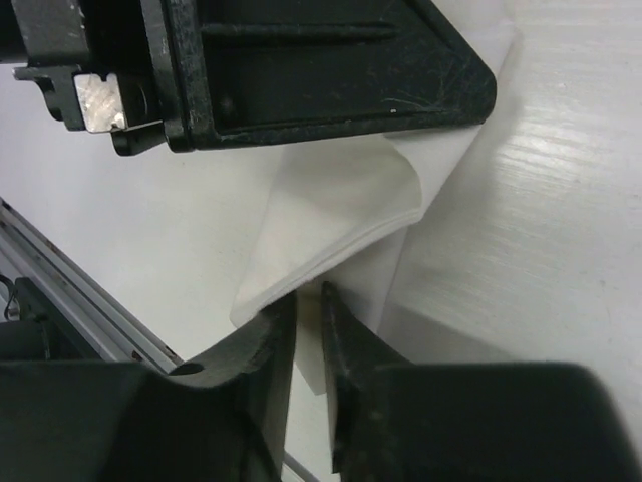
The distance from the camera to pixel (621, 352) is 10cm.
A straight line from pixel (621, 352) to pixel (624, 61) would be 8cm long.
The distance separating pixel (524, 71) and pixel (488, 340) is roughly 8cm.
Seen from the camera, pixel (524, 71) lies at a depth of 12cm.
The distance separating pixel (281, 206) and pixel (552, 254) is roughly 9cm.
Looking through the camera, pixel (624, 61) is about 10cm away.
